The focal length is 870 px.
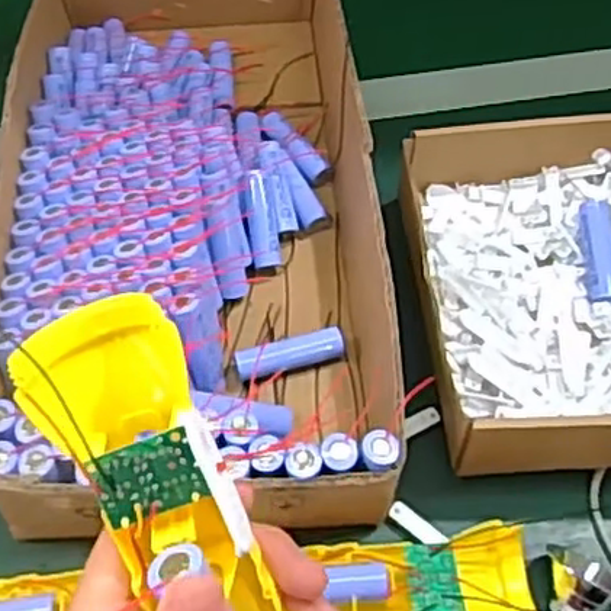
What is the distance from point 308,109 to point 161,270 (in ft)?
0.701

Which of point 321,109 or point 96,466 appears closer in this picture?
point 96,466

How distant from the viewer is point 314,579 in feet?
0.977

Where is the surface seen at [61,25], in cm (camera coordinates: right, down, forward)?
(-19.5, -22.3, 65.9)

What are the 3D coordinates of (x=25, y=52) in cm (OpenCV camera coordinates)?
(-19.6, -17.6, 57.6)

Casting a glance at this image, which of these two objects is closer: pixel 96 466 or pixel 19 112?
pixel 96 466

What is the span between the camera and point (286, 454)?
0.448 m

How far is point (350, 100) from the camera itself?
23.03 inches

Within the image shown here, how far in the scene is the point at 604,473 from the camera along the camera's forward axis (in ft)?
1.698

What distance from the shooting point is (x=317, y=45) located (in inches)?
26.94

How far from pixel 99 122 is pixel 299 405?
0.750 feet

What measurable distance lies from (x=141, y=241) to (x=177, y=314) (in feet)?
0.197

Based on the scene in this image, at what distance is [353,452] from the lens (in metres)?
0.447

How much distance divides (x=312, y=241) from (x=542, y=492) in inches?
8.12

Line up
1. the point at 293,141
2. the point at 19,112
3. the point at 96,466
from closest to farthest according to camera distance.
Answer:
the point at 96,466 → the point at 19,112 → the point at 293,141

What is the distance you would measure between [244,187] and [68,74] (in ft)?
0.540

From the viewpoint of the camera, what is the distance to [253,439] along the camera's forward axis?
1.477ft

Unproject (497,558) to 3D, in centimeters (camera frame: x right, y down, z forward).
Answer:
(9.9, 12.9, 49.2)

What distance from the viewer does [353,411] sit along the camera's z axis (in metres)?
0.526

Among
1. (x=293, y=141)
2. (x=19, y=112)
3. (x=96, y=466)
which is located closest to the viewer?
(x=96, y=466)

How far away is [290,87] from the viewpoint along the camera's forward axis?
65.8 centimetres

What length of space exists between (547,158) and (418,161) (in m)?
0.093
